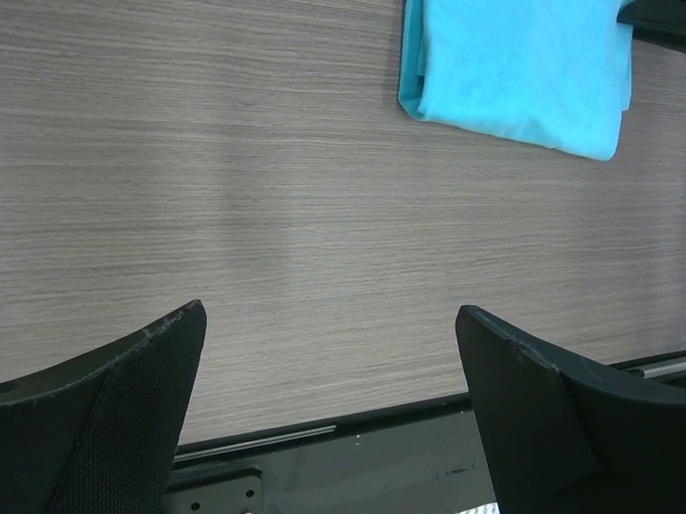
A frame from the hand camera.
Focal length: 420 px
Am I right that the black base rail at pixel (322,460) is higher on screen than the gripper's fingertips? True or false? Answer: False.
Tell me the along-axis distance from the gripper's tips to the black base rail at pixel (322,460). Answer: It's 1.3 cm.
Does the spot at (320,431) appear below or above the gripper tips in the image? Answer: In the image, the spot at (320,431) is below the gripper tips.
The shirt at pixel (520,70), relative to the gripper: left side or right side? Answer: Easy: right.
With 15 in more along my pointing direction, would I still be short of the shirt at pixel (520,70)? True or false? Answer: False.
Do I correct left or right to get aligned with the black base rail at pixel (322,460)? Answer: Left!
